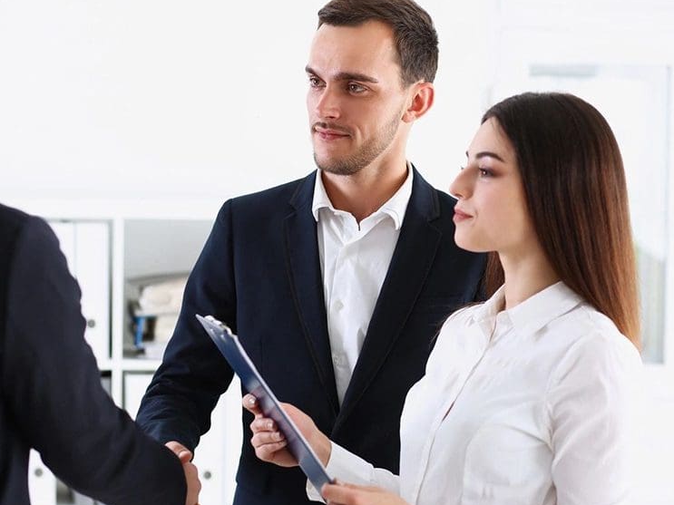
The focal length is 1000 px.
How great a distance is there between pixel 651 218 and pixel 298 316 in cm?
227

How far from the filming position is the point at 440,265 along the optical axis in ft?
6.13

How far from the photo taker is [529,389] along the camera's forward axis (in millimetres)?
1336

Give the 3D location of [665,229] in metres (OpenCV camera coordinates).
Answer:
(1.21, -0.08, 3.72)

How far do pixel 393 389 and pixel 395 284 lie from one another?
0.19m

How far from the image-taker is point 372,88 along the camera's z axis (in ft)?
6.45

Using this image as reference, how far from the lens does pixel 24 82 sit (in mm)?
3462

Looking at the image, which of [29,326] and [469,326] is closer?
[29,326]

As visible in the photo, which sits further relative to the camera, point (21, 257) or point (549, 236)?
point (549, 236)

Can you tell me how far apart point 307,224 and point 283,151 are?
5.37ft

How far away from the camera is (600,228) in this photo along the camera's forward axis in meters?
1.38

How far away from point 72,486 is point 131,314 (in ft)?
6.12

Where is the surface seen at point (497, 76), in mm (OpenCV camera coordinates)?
(573, -628, 3597)

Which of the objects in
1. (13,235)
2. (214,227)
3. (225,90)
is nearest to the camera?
(13,235)

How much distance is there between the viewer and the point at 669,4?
143 inches

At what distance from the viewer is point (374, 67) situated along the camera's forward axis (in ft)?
6.43

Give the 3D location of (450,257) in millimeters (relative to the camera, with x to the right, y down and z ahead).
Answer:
(212, 8, 1881)

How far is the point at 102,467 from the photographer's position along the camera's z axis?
129 cm

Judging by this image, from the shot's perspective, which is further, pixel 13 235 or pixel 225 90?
pixel 225 90

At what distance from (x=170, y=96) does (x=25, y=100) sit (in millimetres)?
495

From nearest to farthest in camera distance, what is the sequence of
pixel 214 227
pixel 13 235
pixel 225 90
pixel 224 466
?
pixel 13 235 < pixel 214 227 < pixel 224 466 < pixel 225 90

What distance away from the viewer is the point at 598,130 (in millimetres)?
1387

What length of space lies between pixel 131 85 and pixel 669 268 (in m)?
2.05
